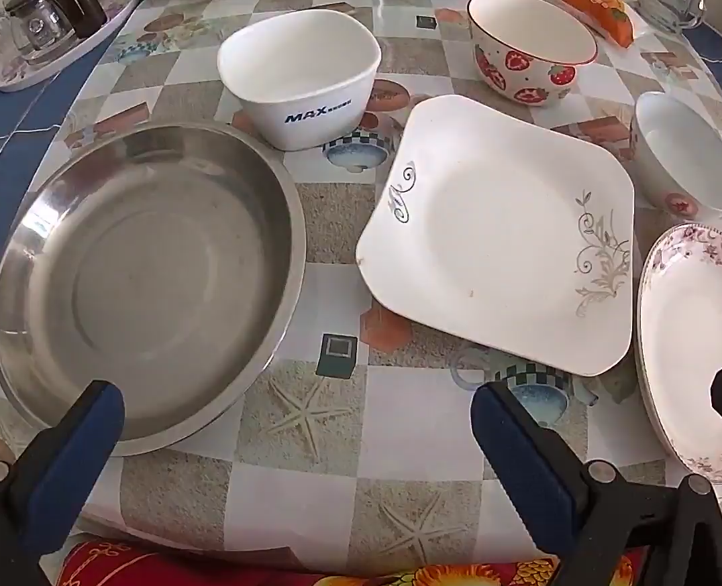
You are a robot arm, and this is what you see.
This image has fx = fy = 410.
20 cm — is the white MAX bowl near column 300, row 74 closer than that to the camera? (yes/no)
no
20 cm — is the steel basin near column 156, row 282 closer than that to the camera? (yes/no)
no
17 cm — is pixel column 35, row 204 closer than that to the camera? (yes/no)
no
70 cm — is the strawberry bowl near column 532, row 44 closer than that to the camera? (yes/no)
yes
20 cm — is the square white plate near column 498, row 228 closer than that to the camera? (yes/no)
no
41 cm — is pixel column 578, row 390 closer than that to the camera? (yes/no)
yes
